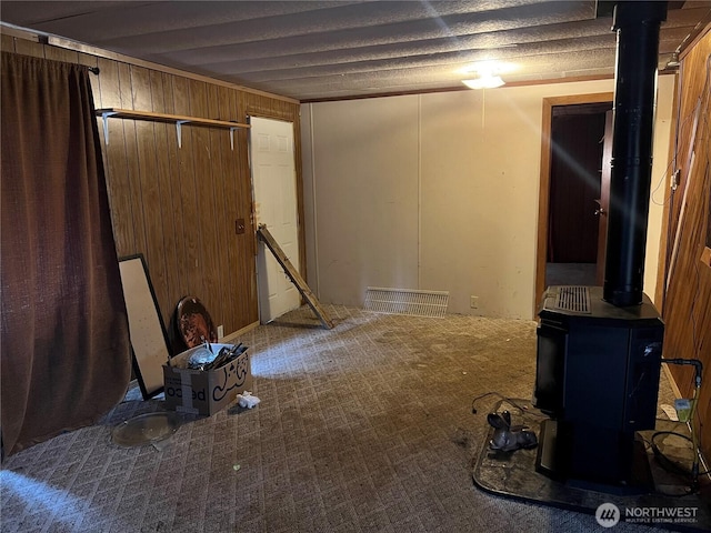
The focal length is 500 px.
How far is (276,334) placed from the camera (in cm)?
439

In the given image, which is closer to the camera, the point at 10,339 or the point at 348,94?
the point at 10,339

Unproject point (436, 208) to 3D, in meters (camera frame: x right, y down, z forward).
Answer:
(0.77, -0.56, 4.79)

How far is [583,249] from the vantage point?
7.30 m

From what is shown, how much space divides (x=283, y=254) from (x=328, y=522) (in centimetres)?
298

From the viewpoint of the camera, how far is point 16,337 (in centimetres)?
246

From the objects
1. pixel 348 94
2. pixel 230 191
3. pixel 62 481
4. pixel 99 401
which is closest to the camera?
pixel 62 481

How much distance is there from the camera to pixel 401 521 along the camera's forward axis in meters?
2.00

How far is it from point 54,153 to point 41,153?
0.07 m

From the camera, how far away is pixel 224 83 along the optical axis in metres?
4.00

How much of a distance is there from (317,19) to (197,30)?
66 cm

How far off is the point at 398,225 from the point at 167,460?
3.15 meters

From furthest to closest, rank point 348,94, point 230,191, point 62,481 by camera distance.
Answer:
point 348,94 > point 230,191 > point 62,481

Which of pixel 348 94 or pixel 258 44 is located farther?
pixel 348 94

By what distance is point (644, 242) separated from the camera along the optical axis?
6.91 ft

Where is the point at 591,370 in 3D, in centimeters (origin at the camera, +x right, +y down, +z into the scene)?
(95, 42, 202)

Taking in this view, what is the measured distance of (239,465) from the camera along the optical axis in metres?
2.40

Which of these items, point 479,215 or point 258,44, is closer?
point 258,44

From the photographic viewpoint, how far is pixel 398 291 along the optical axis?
16.7ft

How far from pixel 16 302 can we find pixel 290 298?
283 cm

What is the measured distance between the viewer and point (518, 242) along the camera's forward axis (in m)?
4.54

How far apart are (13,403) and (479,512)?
7.39ft

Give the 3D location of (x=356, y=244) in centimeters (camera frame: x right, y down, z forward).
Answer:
(1, -22, 519)
